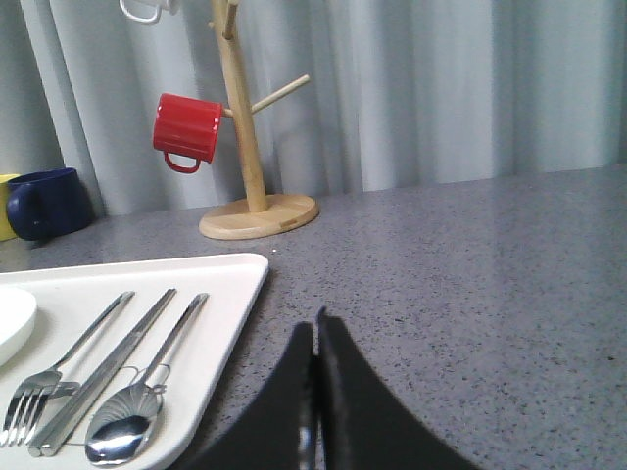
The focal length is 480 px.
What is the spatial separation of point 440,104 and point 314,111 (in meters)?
0.165

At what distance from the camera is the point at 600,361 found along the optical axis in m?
0.273

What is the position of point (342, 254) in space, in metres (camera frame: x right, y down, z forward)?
(0.031, 0.029, 0.467)

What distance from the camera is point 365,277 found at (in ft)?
1.349

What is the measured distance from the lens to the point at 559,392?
10.00 inches

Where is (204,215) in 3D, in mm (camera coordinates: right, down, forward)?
(-136, -10, 618)

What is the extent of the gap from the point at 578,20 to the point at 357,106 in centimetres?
27.8

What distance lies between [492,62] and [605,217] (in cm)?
24.0

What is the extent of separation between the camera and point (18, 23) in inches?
26.83

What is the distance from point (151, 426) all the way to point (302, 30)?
20.12 inches

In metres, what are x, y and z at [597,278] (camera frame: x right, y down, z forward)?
(0.213, 0.041, 0.362)

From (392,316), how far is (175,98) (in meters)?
0.344

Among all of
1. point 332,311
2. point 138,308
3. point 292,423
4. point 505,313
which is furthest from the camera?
point 138,308

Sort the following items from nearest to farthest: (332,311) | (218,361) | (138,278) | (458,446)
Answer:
(458,446) → (218,361) → (332,311) → (138,278)

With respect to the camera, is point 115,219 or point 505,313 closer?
point 505,313

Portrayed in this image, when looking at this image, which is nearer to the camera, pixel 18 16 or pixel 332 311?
pixel 332 311

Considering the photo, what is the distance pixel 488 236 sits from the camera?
1.518 feet

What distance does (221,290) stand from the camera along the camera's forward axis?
42.1 centimetres

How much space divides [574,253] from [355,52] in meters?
0.355

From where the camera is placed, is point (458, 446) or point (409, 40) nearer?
point (458, 446)

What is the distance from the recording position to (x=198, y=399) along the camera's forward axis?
265 mm

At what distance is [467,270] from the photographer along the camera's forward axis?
40.1 cm

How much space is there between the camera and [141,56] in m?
0.662
